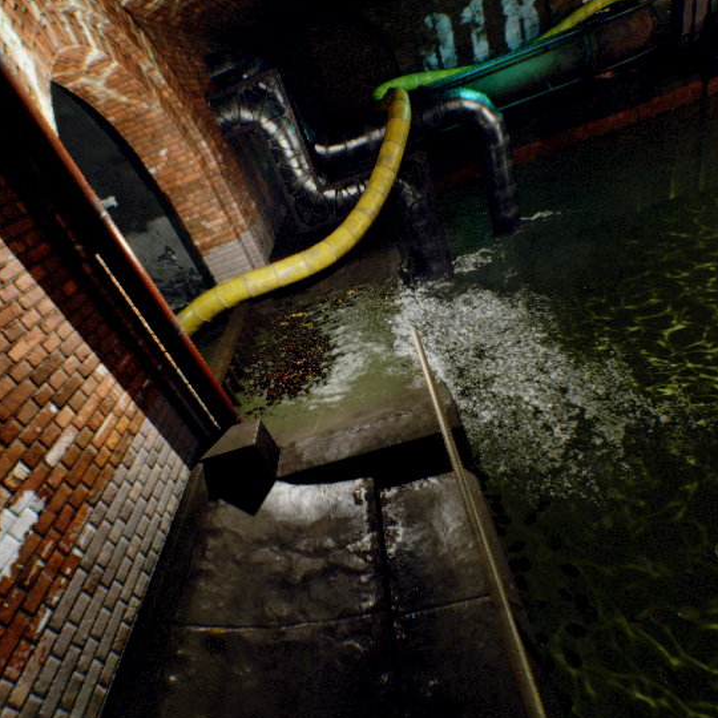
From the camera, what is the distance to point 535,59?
10938 mm

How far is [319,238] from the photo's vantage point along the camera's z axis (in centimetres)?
985

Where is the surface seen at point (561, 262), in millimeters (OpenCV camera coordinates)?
(7248, -3466, 15145)

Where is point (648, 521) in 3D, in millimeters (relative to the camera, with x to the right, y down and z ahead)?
(5157, 2892, 7636)

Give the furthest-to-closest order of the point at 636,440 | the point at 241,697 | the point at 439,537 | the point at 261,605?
1. the point at 636,440
2. the point at 439,537
3. the point at 261,605
4. the point at 241,697

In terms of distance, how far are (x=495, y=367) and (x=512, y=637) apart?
37.4 ft

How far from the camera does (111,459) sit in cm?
287

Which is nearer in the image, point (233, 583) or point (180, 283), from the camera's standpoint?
point (233, 583)

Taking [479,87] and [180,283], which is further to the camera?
[479,87]

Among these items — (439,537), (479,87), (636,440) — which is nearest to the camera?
(439,537)

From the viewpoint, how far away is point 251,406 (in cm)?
587

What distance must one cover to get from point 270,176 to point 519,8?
10.6m

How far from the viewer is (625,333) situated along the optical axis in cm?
1210

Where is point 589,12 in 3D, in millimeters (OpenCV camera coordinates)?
(6822, -10256, 12403)

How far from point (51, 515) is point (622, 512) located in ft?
29.0

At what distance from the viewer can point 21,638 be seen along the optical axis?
6.65 feet

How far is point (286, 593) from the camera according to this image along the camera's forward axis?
3.06 m

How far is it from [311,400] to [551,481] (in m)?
6.13

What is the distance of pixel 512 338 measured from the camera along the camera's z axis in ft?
38.2

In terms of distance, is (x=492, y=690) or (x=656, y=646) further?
(x=656, y=646)

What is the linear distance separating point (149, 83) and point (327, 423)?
4.77 m

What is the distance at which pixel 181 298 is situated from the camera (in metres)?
8.02

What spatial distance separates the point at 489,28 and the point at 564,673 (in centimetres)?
1723
